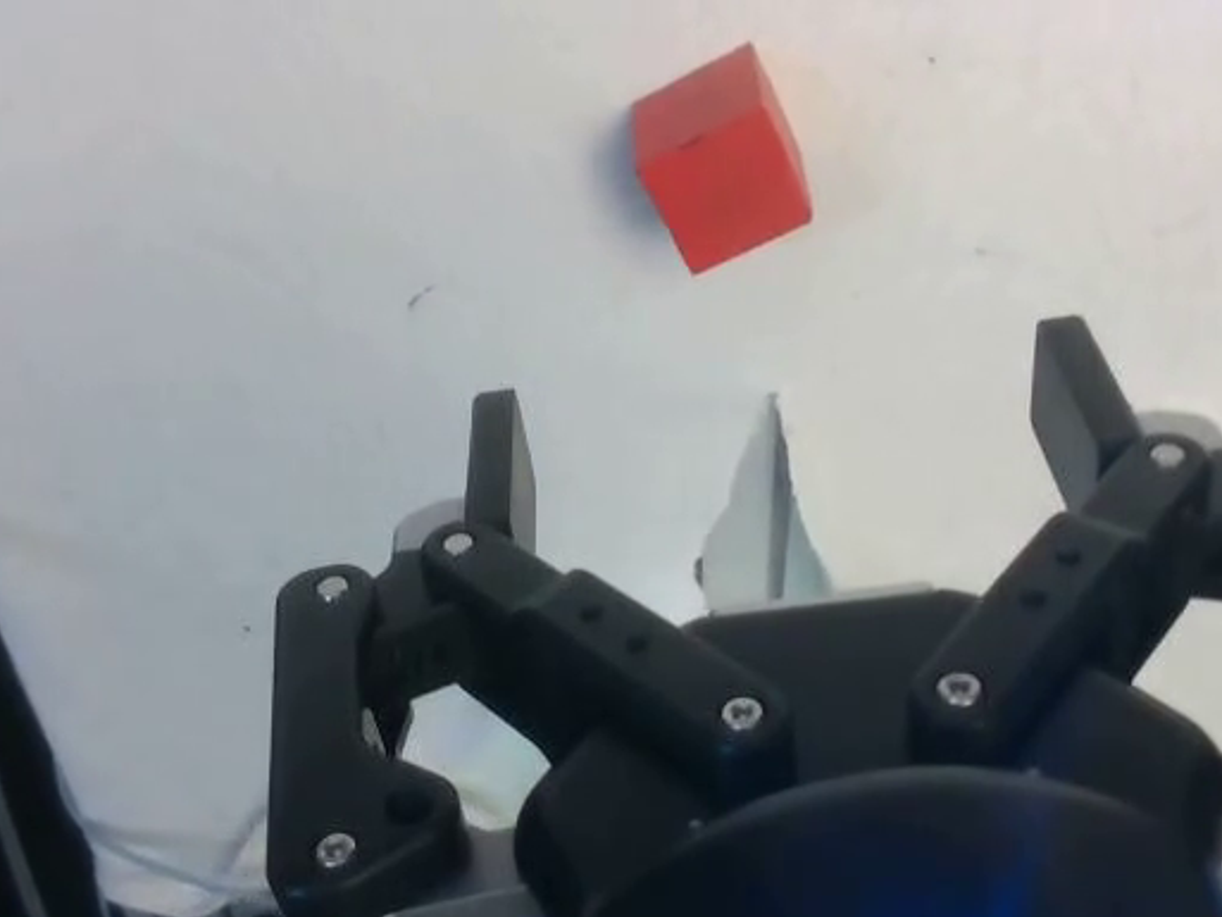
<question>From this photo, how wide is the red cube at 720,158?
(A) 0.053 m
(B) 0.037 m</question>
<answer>A</answer>
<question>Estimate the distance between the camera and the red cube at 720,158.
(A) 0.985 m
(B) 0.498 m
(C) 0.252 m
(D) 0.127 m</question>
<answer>B</answer>
